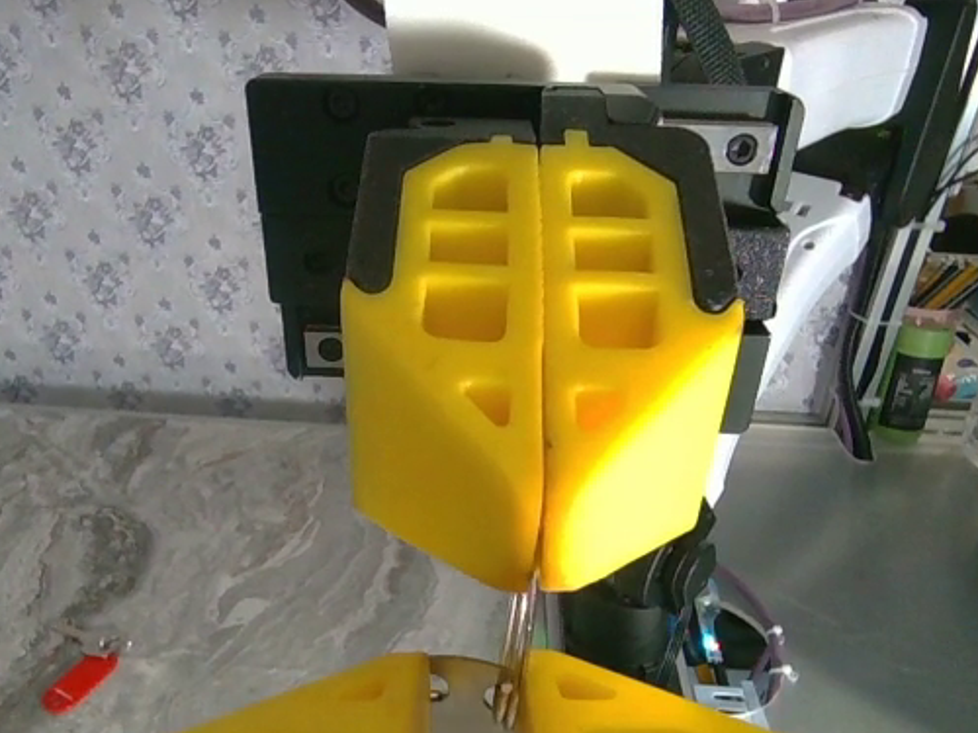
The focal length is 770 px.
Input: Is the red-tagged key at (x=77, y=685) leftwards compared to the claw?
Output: yes
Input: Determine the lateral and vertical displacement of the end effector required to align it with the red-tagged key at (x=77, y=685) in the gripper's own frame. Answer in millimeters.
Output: It's 232 millimeters left and 275 millimeters down in the gripper's frame.
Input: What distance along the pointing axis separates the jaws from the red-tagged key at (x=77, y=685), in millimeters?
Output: Estimated 269 millimeters.
